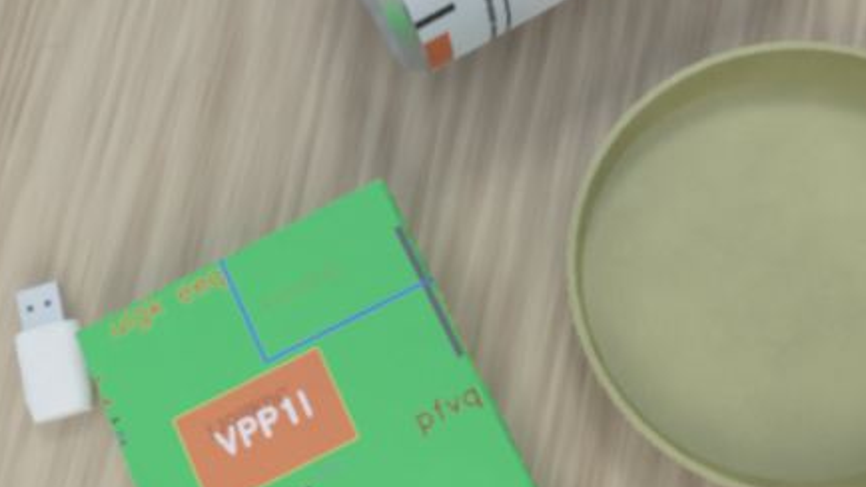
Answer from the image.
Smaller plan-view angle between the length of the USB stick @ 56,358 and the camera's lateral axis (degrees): 75
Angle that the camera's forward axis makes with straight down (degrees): 13
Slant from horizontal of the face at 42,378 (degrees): 0
